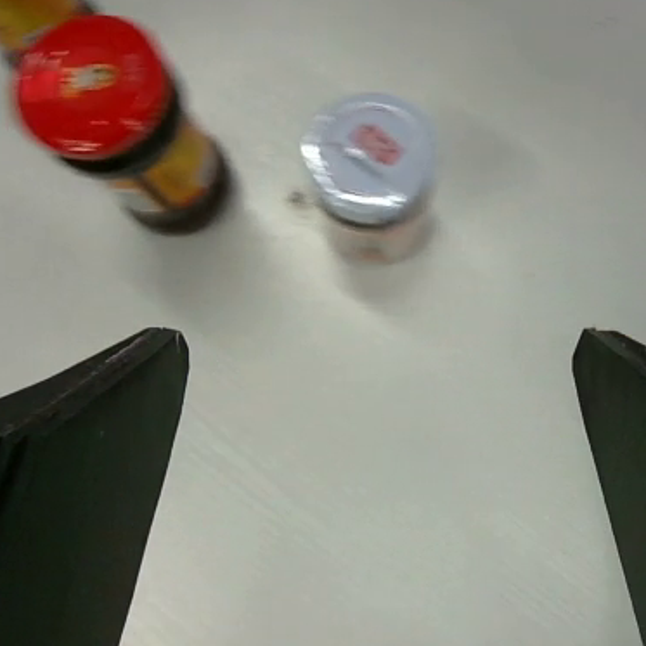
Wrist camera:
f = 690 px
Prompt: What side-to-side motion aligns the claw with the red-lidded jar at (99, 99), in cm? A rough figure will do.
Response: 12 centimeters to the left.

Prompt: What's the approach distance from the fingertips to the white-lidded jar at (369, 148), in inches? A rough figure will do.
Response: About 6 inches.

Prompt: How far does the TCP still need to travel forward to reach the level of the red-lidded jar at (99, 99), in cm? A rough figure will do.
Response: About 15 centimeters.

